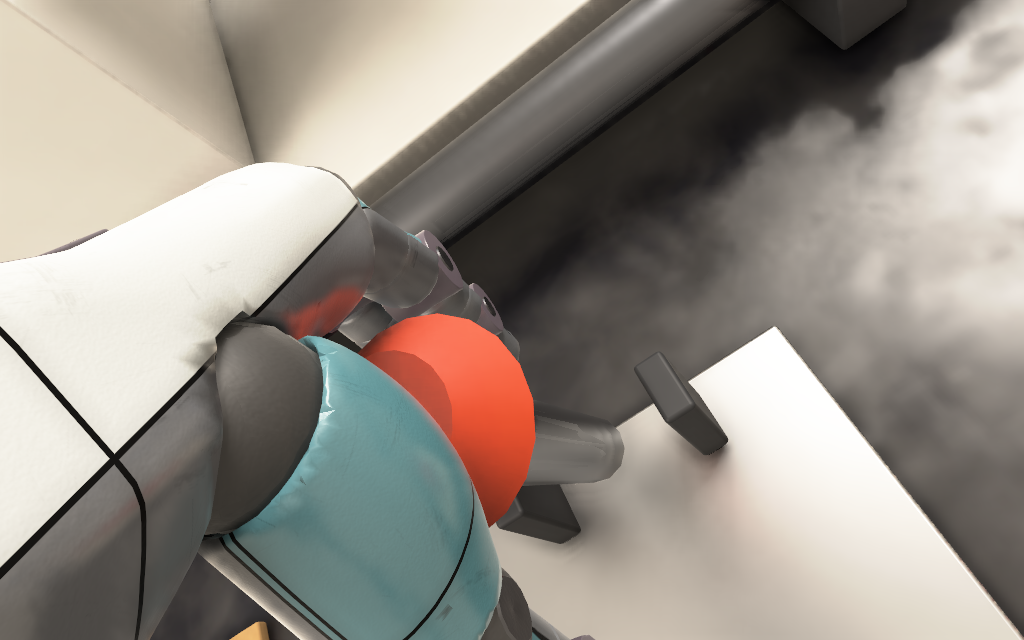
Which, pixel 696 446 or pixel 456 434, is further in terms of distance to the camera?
pixel 696 446

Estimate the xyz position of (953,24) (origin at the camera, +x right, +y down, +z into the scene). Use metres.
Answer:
(0.214, -0.143, 0.335)

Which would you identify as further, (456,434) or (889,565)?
(889,565)

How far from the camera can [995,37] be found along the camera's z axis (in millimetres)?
323

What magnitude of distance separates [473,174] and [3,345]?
28.4 centimetres

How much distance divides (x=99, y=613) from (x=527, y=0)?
1.182ft

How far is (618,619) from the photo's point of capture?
0.292 m

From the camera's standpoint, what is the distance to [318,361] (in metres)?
0.105

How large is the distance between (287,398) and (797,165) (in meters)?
0.319

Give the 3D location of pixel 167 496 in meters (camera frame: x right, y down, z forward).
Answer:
(-0.038, 0.019, 0.076)

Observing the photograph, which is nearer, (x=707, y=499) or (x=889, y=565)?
(x=889, y=565)

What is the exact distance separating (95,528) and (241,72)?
0.477 meters

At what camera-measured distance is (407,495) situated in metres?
0.100

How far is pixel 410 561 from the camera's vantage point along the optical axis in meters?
0.101

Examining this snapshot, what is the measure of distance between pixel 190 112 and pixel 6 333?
36.6cm

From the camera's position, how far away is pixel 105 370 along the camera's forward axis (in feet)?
0.251

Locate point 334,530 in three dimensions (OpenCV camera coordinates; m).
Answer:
(-0.024, 0.029, 0.094)

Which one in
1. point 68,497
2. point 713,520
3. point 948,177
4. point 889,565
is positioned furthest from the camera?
point 948,177

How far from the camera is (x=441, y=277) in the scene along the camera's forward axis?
203mm

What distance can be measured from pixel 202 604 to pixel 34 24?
328mm

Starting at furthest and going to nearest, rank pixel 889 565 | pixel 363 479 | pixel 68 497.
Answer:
pixel 889 565
pixel 363 479
pixel 68 497

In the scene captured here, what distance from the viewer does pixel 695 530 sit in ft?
0.952

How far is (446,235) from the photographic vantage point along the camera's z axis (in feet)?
1.171
